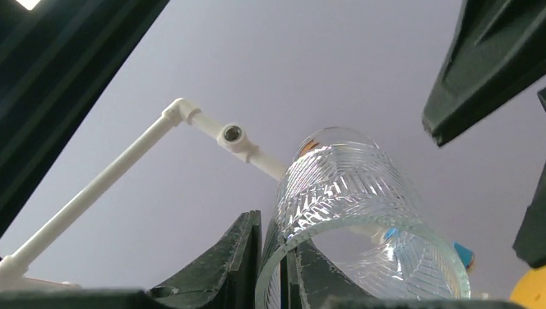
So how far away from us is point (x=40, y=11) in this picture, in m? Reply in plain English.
Estimated at 2.23 m.

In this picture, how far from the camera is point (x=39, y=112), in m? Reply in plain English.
Point (x=39, y=112) sits about 2.13 m away.

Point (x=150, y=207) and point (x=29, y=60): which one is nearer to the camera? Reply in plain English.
Point (x=150, y=207) is in front.

